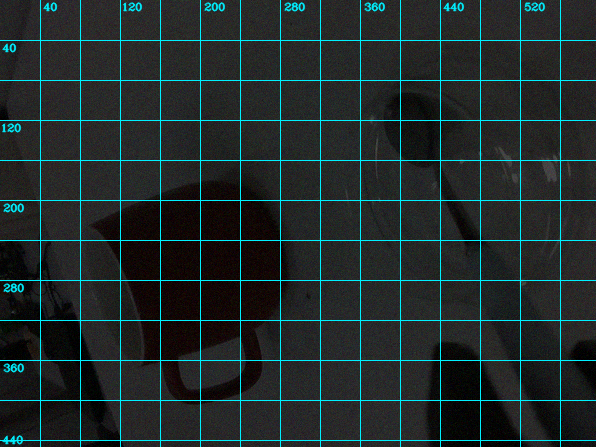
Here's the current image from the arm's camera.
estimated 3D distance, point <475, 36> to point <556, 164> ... 1.9 in
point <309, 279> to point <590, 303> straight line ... 5.9 in
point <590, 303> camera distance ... 6.9 in
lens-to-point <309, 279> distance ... 11.8 in
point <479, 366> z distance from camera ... 4.4 in
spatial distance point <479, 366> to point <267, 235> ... 7.8 in
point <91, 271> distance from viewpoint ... 12.6 in
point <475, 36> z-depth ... 7.1 in
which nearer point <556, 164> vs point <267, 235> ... point <556, 164>
